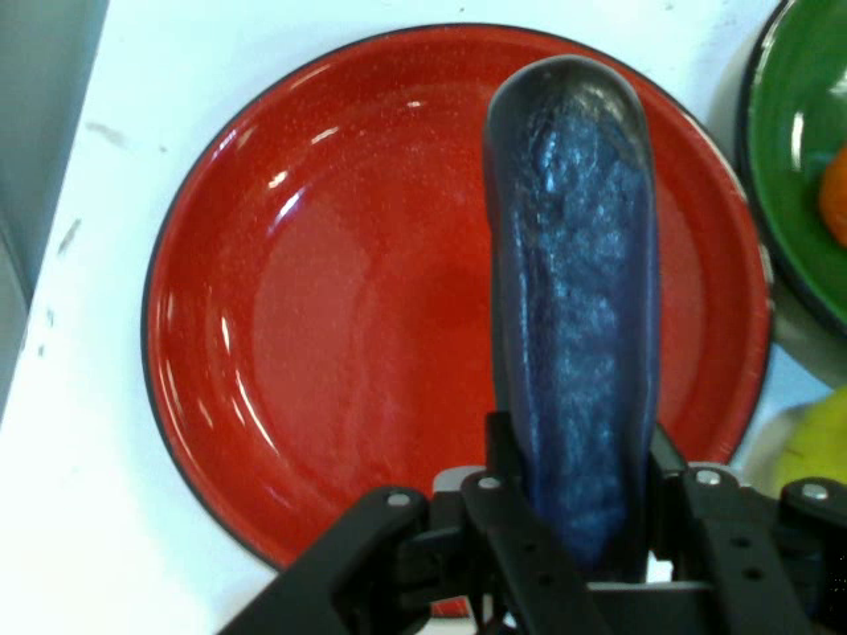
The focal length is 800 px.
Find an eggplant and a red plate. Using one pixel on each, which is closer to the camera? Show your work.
Eggplant: pixel (576, 306), depth ≈ 15.3 cm
Red plate: pixel (331, 306), depth ≈ 34.6 cm
Depths: 15.3 < 34.6
Closer: eggplant
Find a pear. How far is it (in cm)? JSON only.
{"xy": [815, 445], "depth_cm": 27.2}
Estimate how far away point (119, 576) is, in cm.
32.8
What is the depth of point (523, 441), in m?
0.16
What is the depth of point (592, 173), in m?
0.15
